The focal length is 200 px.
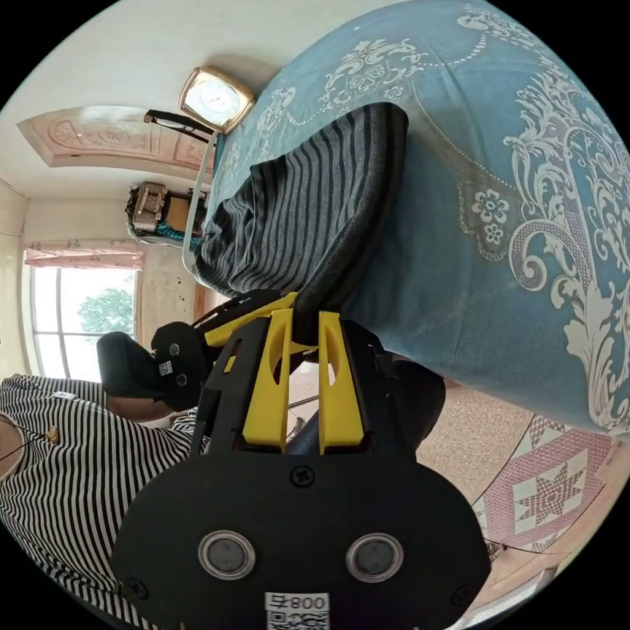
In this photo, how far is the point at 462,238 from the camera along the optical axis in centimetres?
18.9

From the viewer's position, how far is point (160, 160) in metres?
1.429

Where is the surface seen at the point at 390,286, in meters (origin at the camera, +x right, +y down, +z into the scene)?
(0.095, -0.036, 0.248)

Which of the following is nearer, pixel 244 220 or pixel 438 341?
pixel 438 341

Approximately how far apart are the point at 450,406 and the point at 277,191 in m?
1.012

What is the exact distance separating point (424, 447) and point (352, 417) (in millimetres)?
1071

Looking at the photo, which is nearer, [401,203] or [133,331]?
[401,203]

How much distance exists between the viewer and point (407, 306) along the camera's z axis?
234mm

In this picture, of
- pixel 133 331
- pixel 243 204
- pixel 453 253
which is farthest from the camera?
pixel 133 331

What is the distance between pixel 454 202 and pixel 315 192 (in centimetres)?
22.2

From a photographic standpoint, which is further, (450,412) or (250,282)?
(450,412)

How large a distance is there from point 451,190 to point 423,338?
7.36 inches

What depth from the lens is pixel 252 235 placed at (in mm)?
457

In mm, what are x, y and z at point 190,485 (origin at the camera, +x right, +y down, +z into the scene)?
(-33, 46, 36)

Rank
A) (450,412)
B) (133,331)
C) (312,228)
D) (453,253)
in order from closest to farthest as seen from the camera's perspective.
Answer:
(453,253), (312,228), (450,412), (133,331)

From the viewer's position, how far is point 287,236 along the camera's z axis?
38.0cm

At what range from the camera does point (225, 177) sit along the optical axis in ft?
2.881

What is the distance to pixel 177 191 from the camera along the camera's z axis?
6.756ft

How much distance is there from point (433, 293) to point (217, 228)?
0.746 metres

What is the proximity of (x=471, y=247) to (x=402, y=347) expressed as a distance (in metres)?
0.145

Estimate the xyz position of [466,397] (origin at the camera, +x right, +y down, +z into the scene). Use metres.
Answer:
(0.649, 0.341, 0.688)

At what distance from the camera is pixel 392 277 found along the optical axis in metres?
0.246

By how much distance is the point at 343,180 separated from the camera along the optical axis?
26.1 centimetres
